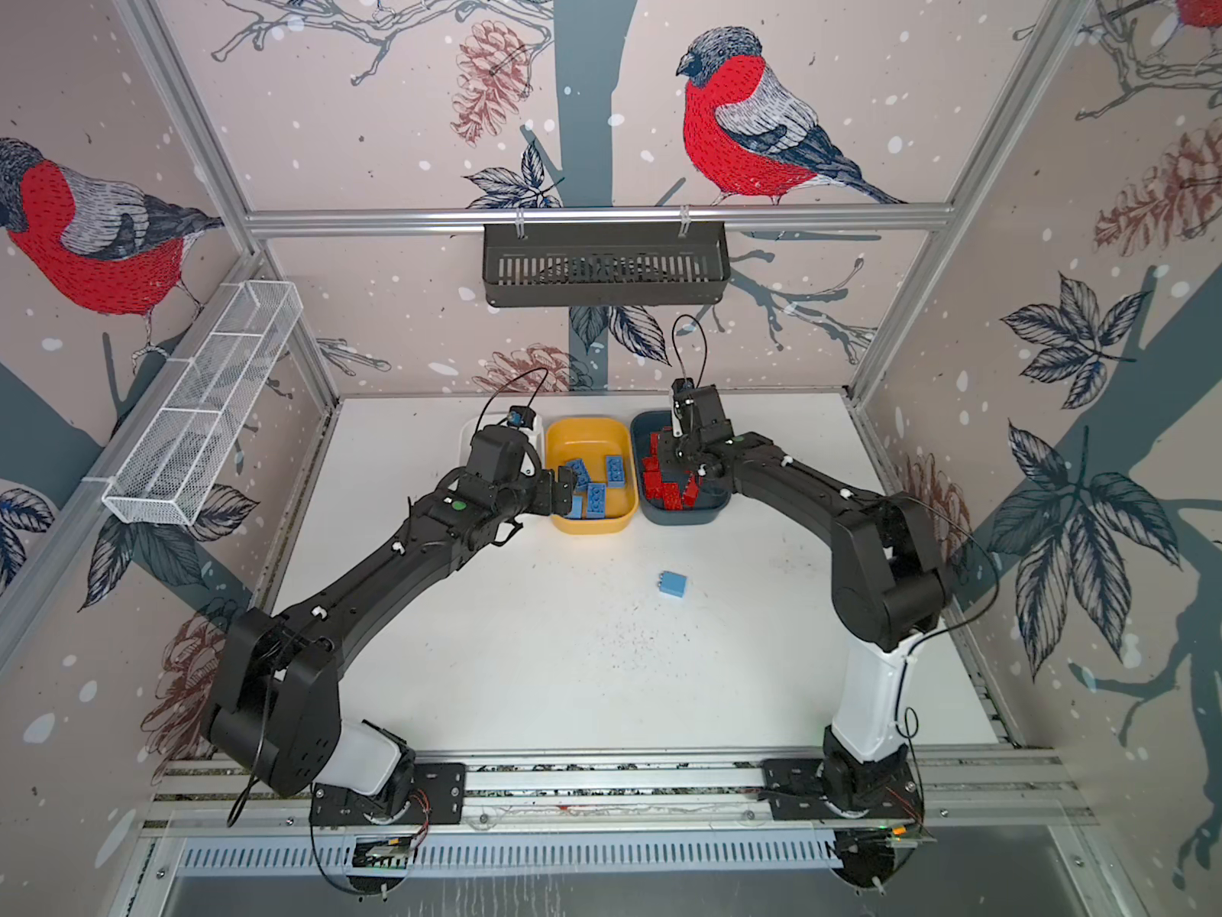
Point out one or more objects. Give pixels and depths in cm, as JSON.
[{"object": "white wire mesh basket", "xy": [163, 479], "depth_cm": 70.7}, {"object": "black wire shelf basket", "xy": [563, 265], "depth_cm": 108.1}]
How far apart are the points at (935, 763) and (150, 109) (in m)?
1.425
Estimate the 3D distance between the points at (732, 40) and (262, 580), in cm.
116.0
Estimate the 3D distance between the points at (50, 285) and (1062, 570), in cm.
130.1
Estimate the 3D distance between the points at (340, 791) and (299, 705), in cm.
43.8
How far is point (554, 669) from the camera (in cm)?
85.9
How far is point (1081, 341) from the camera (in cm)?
70.8
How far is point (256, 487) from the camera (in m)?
1.006
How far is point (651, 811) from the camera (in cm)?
73.5
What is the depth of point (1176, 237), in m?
0.595
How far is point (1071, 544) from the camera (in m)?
0.730
